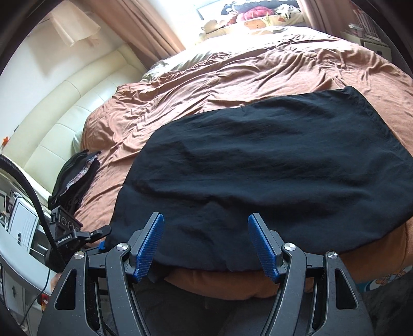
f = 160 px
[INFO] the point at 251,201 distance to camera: 18.6 cm
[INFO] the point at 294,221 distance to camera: 15.6 cm
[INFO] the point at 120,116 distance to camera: 76.7 cm
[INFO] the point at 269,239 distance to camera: 8.6 cm
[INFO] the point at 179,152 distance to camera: 29.2 cm
